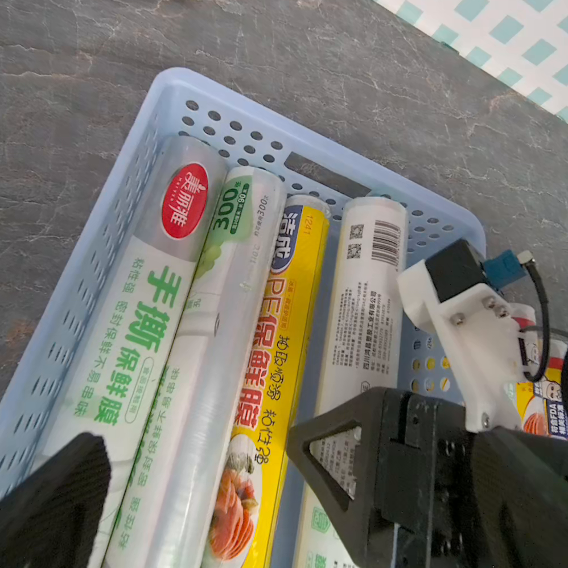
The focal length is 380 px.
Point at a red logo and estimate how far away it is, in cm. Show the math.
Pixel: (186, 192)
Endpoints: (172, 237), (198, 164)
Size in the image = √((198 - 172)² + (237 - 164)²) = 77 px
Physical size ≈ 5.0 cm
Distance from the camera = focal length × physical size / size in the image = 380 × 5.0 / 77 = 24.7 cm
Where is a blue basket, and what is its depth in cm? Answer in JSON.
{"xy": [190, 105], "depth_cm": 24.3}
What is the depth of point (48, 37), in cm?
29.3
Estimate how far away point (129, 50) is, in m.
0.32
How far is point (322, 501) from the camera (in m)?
0.19
